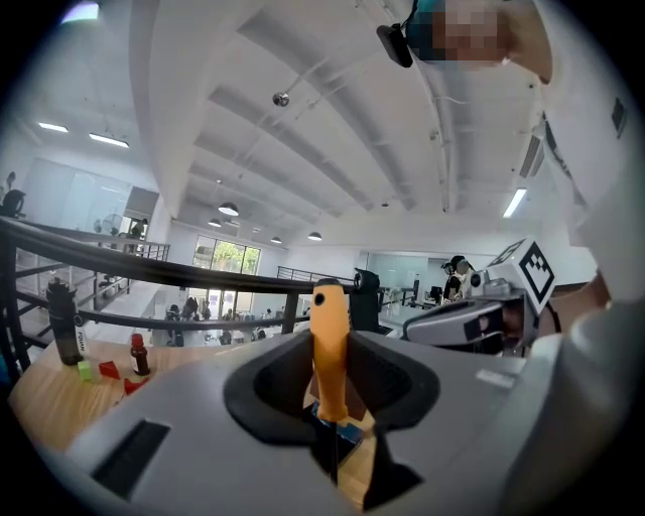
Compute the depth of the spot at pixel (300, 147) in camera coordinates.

3.10 meters

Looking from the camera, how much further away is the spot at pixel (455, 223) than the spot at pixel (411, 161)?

0.95 meters

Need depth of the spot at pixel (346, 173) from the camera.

3.93 meters

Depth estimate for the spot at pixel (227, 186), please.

4.62 meters

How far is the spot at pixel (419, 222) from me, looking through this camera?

4.45 meters

